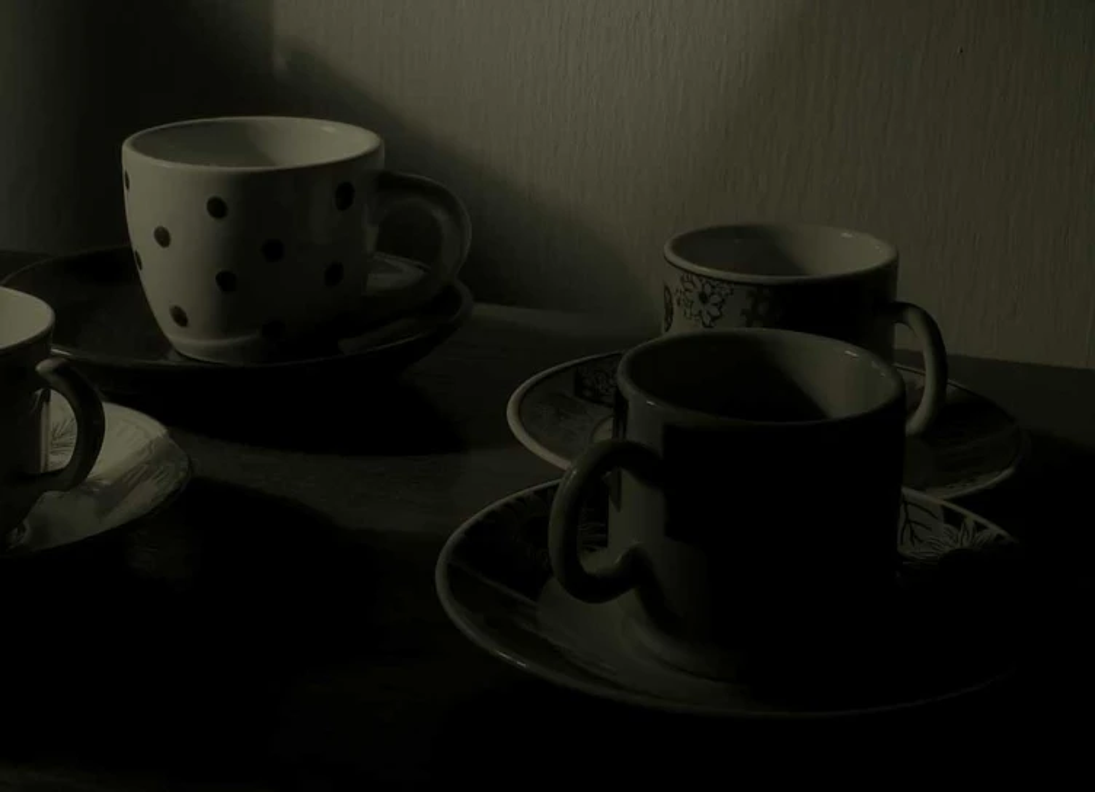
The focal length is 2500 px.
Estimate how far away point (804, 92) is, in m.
1.035
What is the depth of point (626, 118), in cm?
106.8
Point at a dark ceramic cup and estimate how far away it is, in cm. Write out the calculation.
Location: (741, 495)
Endpoints: (634, 635), (864, 350)
Apparent span = √((864 − 634)² + (635 − 350)²) = 366 px
Physical span ≈ 9.2 cm
Distance from the camera = focal length × physical span ÷ apparent span = 2500 × 9.2 ÷ 366 = 62.8 cm
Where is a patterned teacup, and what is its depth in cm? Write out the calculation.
Location: (800, 290)
Endpoints: (666, 249), (939, 334)
Apparent span = √((939 − 666)² + (334 − 249)²) = 286 px
Physical span ≈ 9.0 cm
Distance from the camera = focal length × physical span ÷ apparent span = 2500 × 9.0 ÷ 286 = 78.7 cm
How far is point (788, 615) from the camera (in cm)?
62.5
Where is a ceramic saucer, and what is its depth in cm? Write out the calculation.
Location: (619, 670)
Endpoints: (444, 604), (1012, 626)
Apparent span = √((1012 − 444)² + (626 − 604)²) = 568 px
Physical span ≈ 14.8 cm
Distance from the camera = focal length × physical span ÷ apparent span = 2500 × 14.8 ÷ 568 = 65.1 cm
